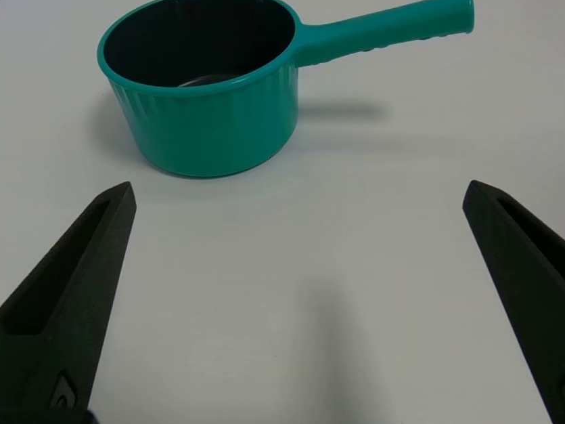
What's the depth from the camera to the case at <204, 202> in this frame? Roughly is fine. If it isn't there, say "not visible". not visible
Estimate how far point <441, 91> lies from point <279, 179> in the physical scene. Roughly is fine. Around 13 cm
